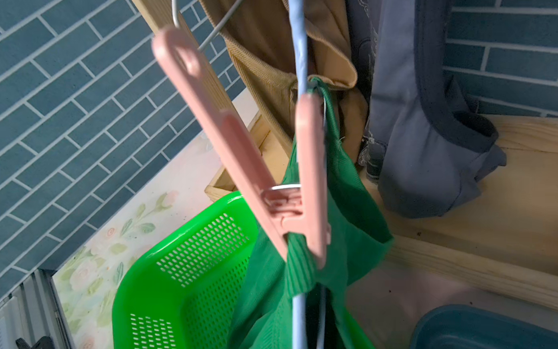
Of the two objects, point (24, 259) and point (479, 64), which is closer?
point (479, 64)

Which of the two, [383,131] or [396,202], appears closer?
[383,131]

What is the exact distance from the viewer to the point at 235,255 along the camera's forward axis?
46.4 cm

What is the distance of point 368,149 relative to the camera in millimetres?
360

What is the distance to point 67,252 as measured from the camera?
27.42 inches

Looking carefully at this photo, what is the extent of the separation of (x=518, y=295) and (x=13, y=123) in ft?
2.861

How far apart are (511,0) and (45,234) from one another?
95.2cm

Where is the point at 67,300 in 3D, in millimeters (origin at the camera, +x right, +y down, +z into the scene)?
(-445, 250, 565)

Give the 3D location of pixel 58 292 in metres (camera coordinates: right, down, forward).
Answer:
(-0.482, 0.243, 0.591)

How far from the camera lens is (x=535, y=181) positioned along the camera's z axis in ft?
1.192

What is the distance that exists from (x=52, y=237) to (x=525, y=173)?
96.0 centimetres

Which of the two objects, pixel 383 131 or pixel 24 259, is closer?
pixel 383 131

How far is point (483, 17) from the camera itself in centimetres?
36.9

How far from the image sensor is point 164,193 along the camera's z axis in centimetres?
66.4

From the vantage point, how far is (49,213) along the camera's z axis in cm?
65.0

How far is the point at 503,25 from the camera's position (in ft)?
1.176

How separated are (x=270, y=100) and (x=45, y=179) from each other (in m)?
0.596

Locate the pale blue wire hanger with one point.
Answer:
(297,43)

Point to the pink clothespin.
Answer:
(281, 209)
